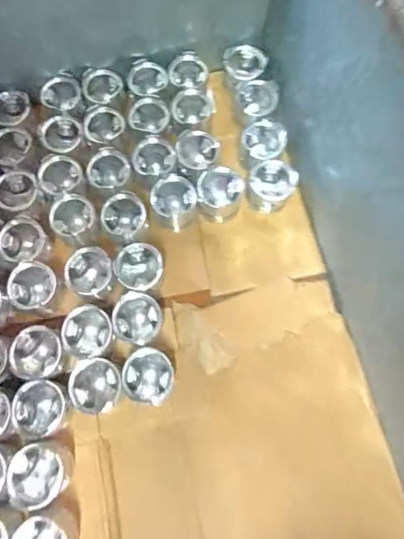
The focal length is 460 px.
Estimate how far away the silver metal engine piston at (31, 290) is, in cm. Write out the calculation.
Edges: (6, 285), (57, 285)
Actual span: about 9.4 cm
Span in the image = 57 - 6 = 51 px
Depth = focal length * actual span / span in the image = 460 * 9.4 / 51 = 84.8 cm
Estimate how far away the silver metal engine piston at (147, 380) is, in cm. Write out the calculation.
Edges: (148, 347), (148, 405)
Actual span: about 9.8 cm
Span in the image = 405 - 347 = 58 px
Depth = focal length * actual span / span in the image = 460 * 9.8 / 58 = 77.7 cm
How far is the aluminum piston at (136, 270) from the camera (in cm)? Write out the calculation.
Edges: (114, 266), (164, 266)
Actual span: about 9.1 cm
Span in the image = 164 - 114 = 50 px
Depth = focal length * actual span / span in the image = 460 * 9.1 / 50 = 83.7 cm
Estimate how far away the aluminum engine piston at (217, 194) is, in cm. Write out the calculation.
Edges: (220, 166), (220, 222)
Actual span: about 11.1 cm
Span in the image = 222 - 166 = 56 px
Depth = focal length * actual span / span in the image = 460 * 11.1 / 56 = 91.2 cm
